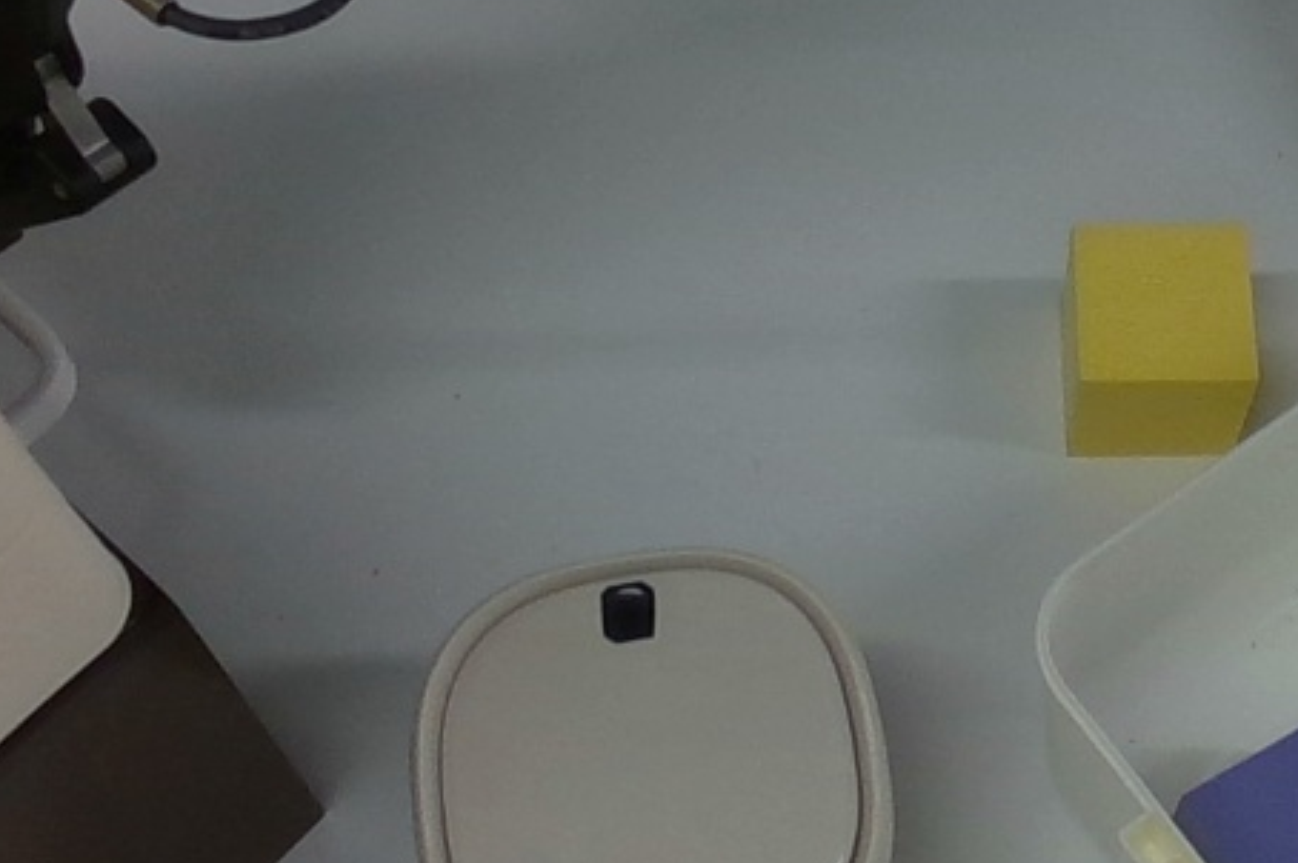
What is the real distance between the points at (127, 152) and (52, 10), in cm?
4.7
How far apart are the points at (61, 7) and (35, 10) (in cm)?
1.2
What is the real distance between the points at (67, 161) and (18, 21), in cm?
4.7
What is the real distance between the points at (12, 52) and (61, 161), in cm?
3.9
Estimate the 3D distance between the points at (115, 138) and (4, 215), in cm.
5.2
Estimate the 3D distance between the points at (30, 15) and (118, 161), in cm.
5.1
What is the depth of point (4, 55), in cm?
66.3
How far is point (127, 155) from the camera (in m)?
0.689
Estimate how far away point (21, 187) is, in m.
0.699
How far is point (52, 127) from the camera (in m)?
0.681
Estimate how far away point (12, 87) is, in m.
0.667
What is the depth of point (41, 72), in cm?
67.3
